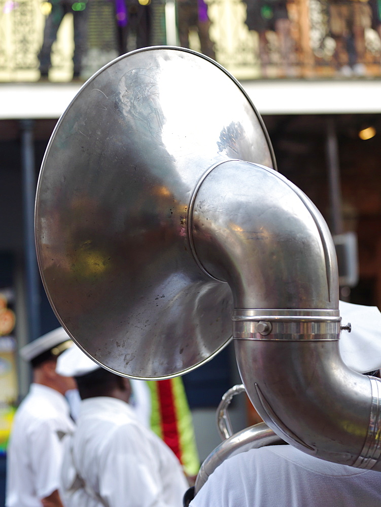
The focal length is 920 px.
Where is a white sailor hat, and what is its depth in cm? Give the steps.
Position in the image: (46, 347)
Opposite edges: (23, 358), (69, 336)
Size in pixels = √((69 − 23)² + (358 − 336)²) = 51 px
Actual size ≈ 26.3 cm
Depth = focal length × actual size / size in pixels = 920 × 26.3 / 51 = 474.4 cm
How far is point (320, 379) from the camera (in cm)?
254.5
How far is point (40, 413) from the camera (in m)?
4.466
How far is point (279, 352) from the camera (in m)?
2.552
